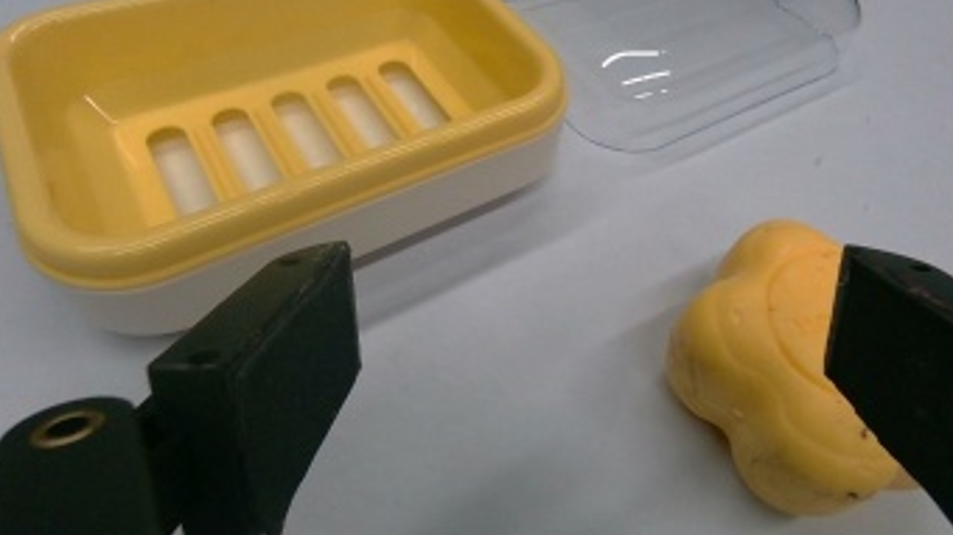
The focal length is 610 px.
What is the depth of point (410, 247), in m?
0.167
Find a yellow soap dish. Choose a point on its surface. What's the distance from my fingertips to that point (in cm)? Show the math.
Where the fingertips would meet: at (584, 281), depth ≈ 11.4 cm
Yellow soap dish: at (253, 113), depth ≈ 17.9 cm
Ahead = object depth - fingertip depth = 17.9 - 11.4 = 6.5 cm
Right of the fingertips ≈ -9.2 cm
Down from the fingertips ≈ -4.5 cm
Total distance = sqrt(ahead^2 + right^2 + down^2) = sqrt(6.5^2 + (-9.2)^2 + (-4.5)^2) = 12.1 cm
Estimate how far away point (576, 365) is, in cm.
15.1
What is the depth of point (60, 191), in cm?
13.1
